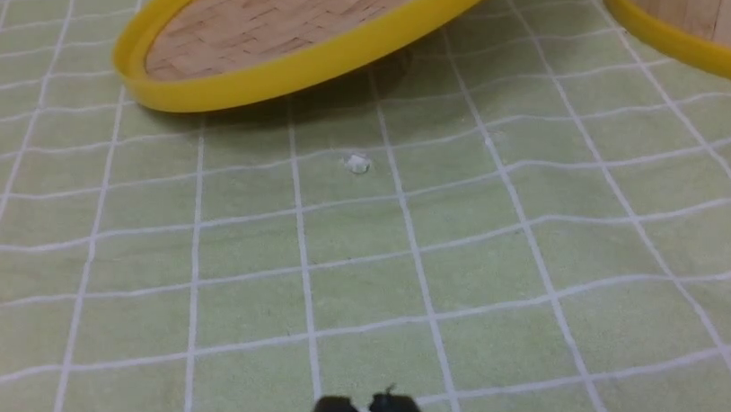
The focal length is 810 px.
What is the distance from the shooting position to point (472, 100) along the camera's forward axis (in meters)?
0.429

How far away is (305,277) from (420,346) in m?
0.062

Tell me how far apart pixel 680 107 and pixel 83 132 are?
0.309 m

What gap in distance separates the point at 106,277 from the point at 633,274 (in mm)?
218

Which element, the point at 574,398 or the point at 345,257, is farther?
the point at 345,257

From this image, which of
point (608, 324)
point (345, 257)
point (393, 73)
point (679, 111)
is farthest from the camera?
point (393, 73)

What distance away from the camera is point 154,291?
339 millimetres

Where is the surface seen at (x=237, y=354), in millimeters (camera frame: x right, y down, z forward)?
(-49, 57, 306)

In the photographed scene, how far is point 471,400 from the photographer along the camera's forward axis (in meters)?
0.281

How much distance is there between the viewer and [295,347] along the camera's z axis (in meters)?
0.307

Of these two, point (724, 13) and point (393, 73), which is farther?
point (393, 73)

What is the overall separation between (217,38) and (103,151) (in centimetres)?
11.0

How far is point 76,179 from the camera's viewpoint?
0.408m

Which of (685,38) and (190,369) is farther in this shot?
(685,38)

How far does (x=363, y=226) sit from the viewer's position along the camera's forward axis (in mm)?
359

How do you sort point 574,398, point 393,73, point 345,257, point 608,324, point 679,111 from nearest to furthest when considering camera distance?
point 574,398 → point 608,324 → point 345,257 → point 679,111 → point 393,73

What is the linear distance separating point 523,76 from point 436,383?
212mm

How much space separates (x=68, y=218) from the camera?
15.08 inches

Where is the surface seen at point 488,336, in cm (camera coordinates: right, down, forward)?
(4.6, 4.9, 30.3)

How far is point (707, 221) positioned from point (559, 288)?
0.074m

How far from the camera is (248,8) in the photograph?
518 mm

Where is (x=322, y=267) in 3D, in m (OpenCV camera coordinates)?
(-0.018, 0.026, 0.341)

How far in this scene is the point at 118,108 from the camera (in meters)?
0.457
